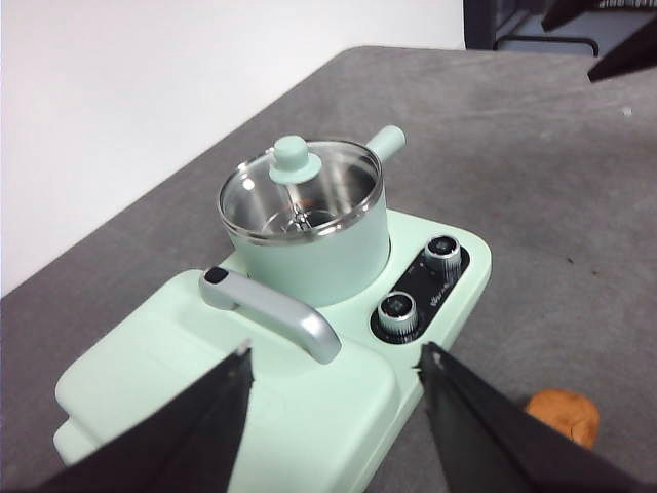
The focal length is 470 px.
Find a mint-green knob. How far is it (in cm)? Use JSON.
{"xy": [295, 164], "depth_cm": 41.4}
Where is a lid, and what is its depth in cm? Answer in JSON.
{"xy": [302, 192], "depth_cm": 46.1}
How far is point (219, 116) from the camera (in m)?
0.852
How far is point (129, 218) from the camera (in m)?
0.723
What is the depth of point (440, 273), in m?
0.436
